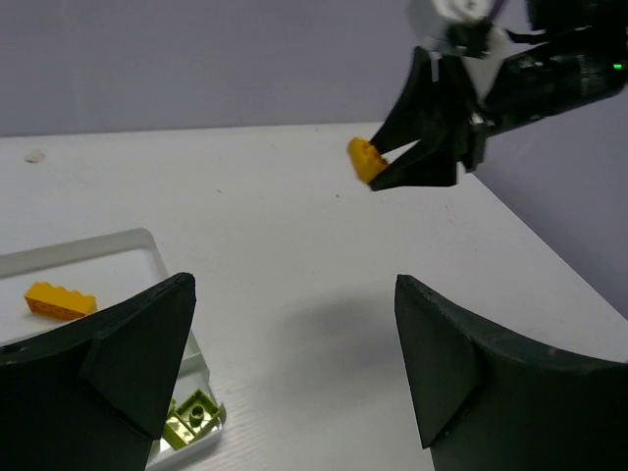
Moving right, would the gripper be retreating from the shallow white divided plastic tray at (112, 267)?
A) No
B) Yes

B

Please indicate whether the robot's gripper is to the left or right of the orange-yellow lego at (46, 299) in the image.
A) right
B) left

A

